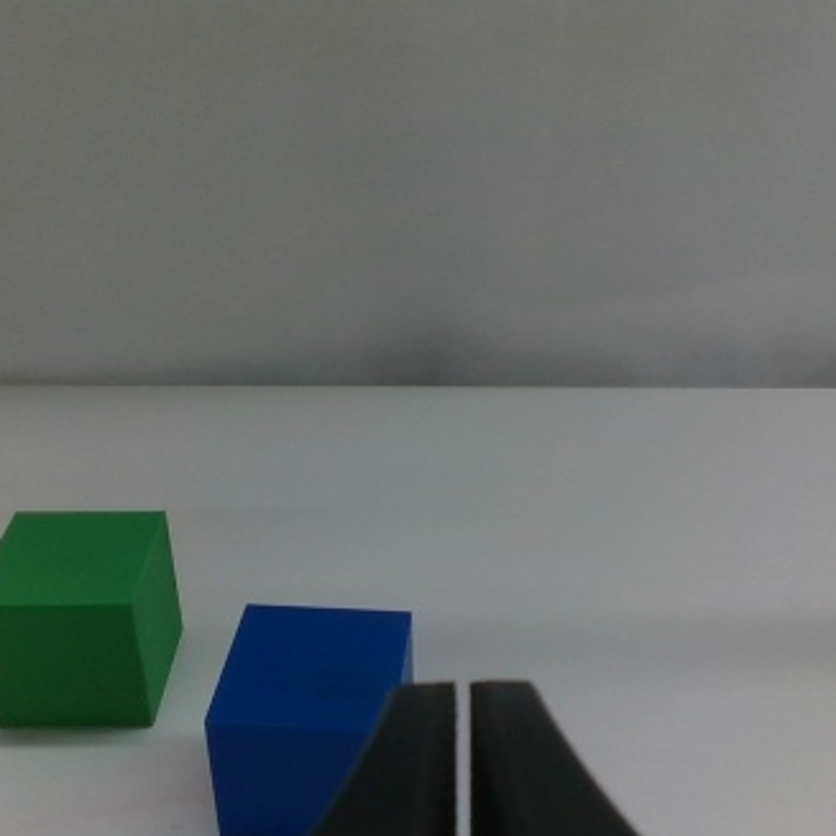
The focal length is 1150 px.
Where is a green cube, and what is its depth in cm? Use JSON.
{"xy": [75, 599], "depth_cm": 34.6}
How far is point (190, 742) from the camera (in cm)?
36.5
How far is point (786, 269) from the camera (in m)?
0.576
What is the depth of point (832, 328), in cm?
59.5
